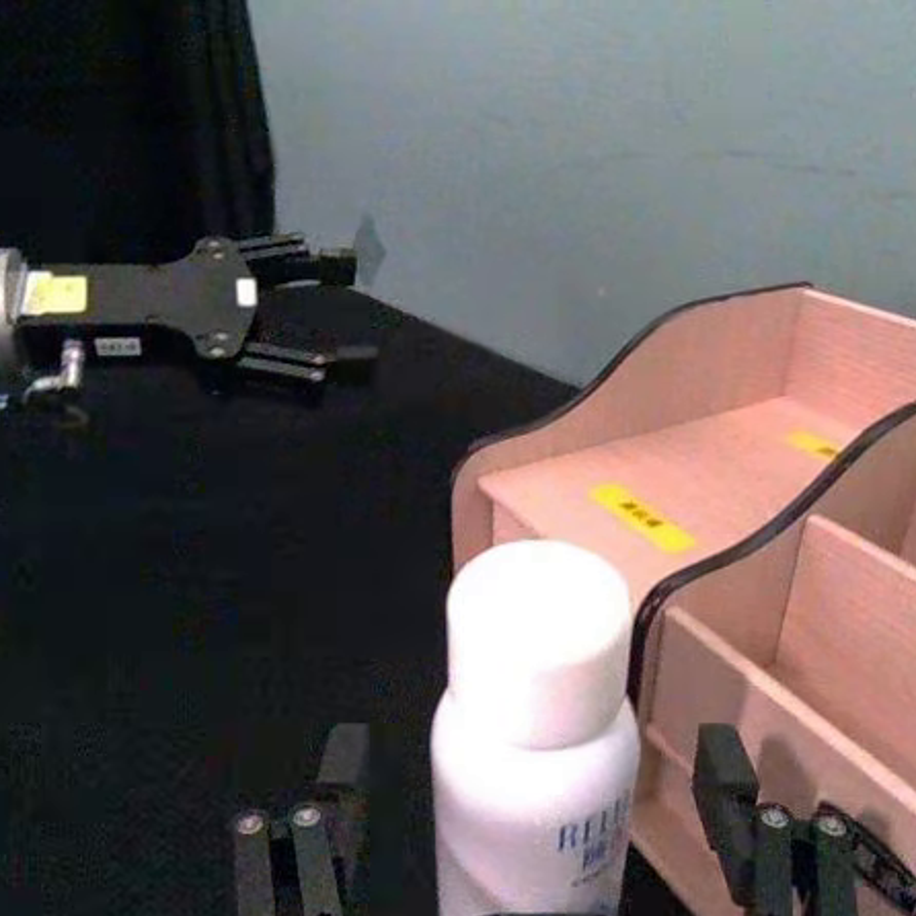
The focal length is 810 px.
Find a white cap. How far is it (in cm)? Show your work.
Position in the image: (539, 615)
Endpoints: (539, 541), (539, 748)
Apparent span = 748 - 541 = 207 px
True span: about 4.0 cm
Distance = focal length * true span / apparent span = 810 * 4.0 / 207 = 15.7 cm
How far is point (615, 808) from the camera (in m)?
0.160
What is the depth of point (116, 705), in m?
0.326
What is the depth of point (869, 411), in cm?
35.5
